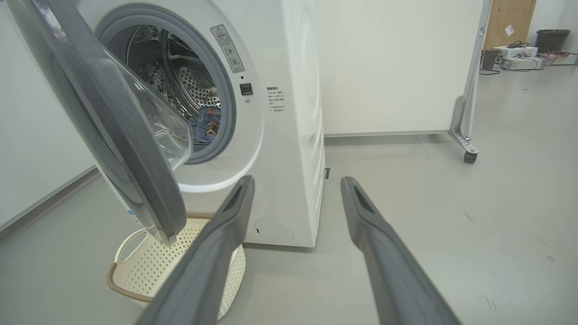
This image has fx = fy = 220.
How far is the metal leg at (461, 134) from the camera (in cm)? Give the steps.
Real size ≈ 23.2 cm
Endpoints: (455, 107), (468, 162)
Apparent size = √((468 − 455)² + (162 − 107)²) = 57 px
Distance from the camera = focal length × real size / apparent size = 220 × 23.2 / 57 = 89.5 cm
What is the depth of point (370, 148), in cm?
104.3
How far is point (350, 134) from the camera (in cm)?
104.2
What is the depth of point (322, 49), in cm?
85.6
